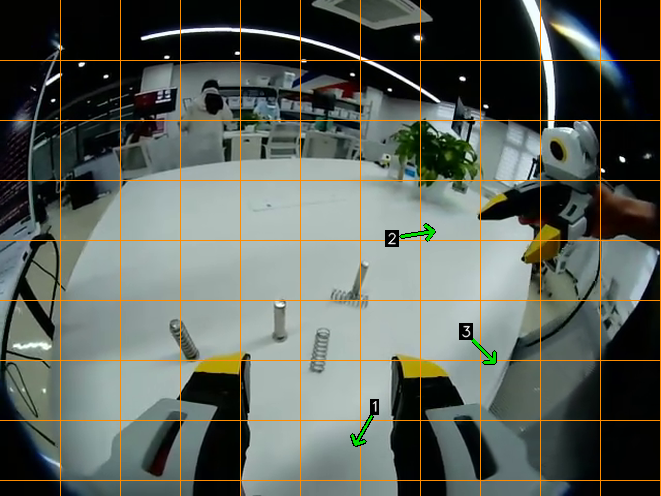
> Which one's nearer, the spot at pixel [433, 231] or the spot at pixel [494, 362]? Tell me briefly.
The spot at pixel [494, 362] is nearer.
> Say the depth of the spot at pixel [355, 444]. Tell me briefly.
The spot at pixel [355, 444] sits about 14.1 centimetres away.
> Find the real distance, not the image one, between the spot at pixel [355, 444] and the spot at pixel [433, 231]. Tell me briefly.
55.6 centimetres
